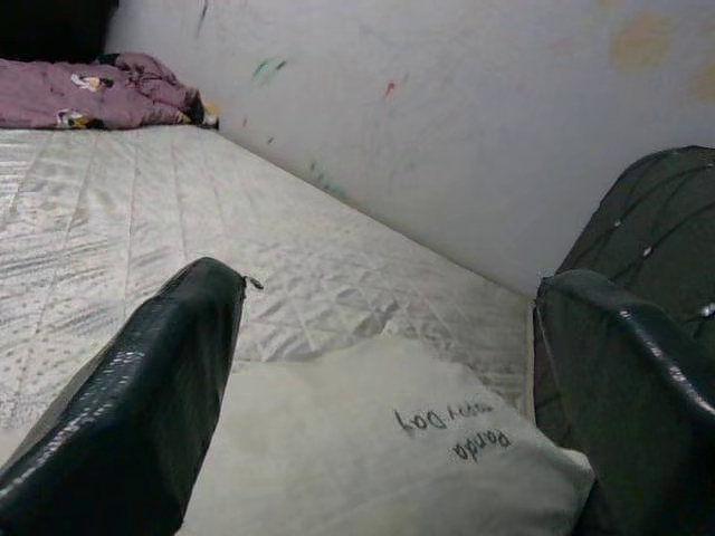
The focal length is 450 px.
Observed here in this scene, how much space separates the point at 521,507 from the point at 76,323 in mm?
566

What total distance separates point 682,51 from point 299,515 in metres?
1.30

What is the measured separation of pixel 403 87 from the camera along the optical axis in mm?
1349

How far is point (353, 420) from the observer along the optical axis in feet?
1.34

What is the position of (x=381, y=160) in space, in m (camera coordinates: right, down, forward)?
(0.069, -0.320, 1.424)

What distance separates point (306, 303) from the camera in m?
0.87

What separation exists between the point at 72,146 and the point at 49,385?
748 mm

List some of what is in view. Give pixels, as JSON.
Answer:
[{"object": "pale wall", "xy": [447, 102]}]

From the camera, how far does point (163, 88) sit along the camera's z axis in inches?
59.73

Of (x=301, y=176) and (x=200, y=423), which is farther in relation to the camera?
(x=301, y=176)

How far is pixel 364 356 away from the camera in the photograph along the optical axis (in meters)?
0.57

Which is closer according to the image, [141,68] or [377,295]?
[377,295]

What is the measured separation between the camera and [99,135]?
1163 mm

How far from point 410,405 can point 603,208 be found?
3.040ft

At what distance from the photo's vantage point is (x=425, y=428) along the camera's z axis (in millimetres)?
437

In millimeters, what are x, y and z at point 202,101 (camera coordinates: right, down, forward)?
(-542, -563, 1586)

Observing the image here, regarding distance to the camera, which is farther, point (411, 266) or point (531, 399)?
point (411, 266)

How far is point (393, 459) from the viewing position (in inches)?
15.27
